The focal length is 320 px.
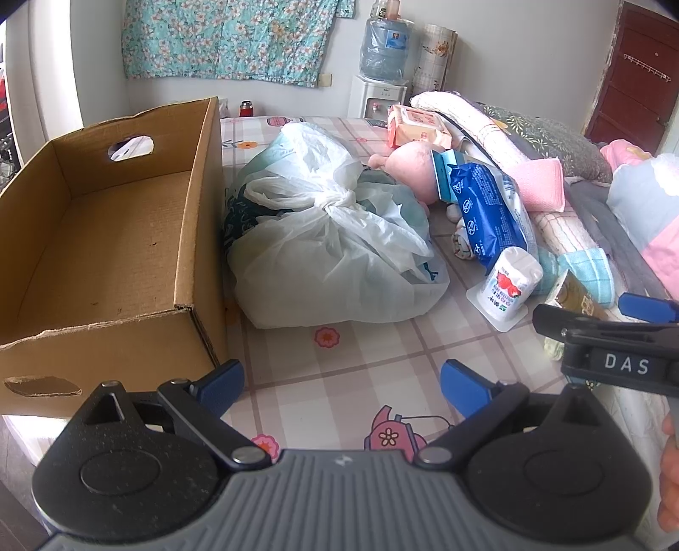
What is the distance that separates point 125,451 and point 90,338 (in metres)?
0.11

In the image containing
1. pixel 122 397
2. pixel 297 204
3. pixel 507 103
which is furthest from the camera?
pixel 507 103

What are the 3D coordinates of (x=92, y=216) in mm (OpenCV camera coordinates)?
(-349, -97, 333)

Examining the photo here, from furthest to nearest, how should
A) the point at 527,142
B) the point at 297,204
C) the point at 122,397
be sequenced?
1. the point at 527,142
2. the point at 297,204
3. the point at 122,397

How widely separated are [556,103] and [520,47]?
618mm

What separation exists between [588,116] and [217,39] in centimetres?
290.8

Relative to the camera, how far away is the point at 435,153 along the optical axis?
0.36m

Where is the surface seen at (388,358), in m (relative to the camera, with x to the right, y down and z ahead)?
(0.037, 0.059, 0.249)

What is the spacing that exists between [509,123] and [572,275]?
44.5 centimetres

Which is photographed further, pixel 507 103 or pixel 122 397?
pixel 507 103

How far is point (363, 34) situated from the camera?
138.4 cm

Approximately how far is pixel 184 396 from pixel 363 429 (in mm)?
156

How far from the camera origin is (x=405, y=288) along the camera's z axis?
25.3 cm

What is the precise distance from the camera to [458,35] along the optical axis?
1.38 meters

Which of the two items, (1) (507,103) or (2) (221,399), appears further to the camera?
(1) (507,103)

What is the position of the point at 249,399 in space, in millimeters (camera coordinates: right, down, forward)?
(-68, 83, 213)

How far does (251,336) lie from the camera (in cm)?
24.8

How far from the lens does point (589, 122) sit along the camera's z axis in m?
1.85

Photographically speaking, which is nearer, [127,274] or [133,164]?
[127,274]

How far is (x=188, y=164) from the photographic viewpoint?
40.7 cm

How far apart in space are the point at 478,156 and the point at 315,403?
514mm

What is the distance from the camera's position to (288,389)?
222mm

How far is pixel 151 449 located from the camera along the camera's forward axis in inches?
2.12
